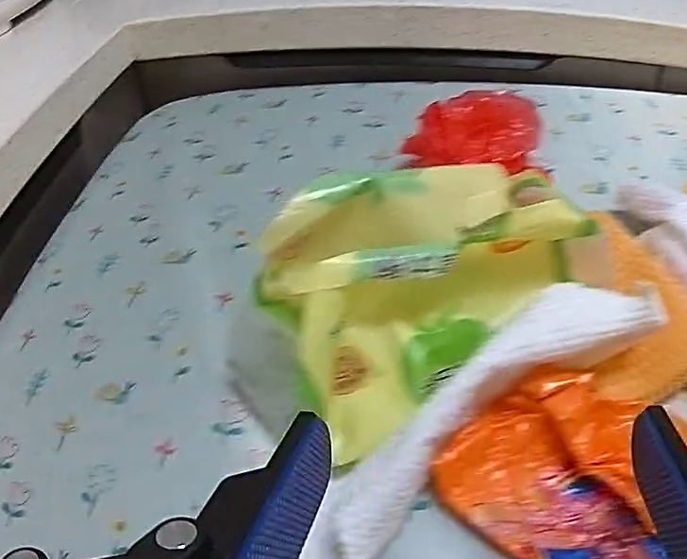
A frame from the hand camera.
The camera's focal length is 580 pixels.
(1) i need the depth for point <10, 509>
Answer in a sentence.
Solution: The depth is 24.2 centimetres.
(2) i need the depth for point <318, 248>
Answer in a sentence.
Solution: The depth is 21.1 centimetres.
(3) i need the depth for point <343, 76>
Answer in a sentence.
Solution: The depth is 49.6 centimetres.
